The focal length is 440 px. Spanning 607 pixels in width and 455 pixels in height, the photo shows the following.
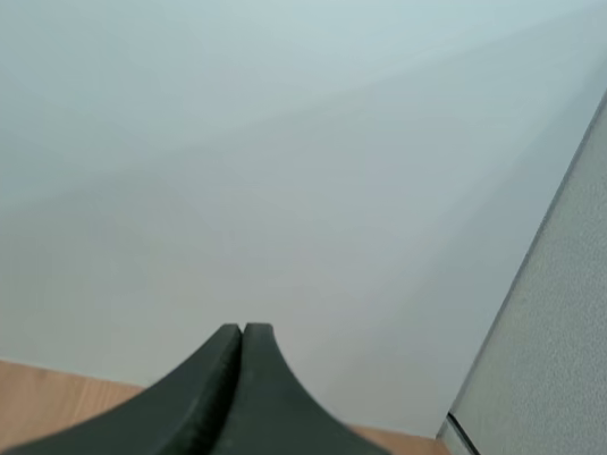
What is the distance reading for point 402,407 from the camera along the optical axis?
0.617 meters

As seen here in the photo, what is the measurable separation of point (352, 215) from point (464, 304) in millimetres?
204

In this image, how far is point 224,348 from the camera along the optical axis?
9.6 centimetres

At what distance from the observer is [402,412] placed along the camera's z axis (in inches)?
24.40

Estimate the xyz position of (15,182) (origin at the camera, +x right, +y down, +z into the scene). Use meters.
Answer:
(-0.291, -0.046, 0.435)

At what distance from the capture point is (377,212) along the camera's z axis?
0.513m

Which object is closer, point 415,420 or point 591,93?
point 591,93

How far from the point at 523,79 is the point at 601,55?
97 mm

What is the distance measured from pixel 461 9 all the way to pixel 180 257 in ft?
1.309

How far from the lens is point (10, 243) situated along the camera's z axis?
1.495ft

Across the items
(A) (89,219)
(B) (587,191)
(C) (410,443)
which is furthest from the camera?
(C) (410,443)

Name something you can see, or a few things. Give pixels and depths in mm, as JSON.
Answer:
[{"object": "grey panel", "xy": [576, 321], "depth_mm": 485}]

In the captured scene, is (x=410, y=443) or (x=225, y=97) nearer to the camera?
(x=225, y=97)

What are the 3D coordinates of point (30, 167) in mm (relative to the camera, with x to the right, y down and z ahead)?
(-274, -60, 432)

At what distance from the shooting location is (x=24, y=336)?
493 millimetres

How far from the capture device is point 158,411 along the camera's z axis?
0.065 metres

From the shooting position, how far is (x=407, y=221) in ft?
1.716

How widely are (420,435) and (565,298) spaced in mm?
288
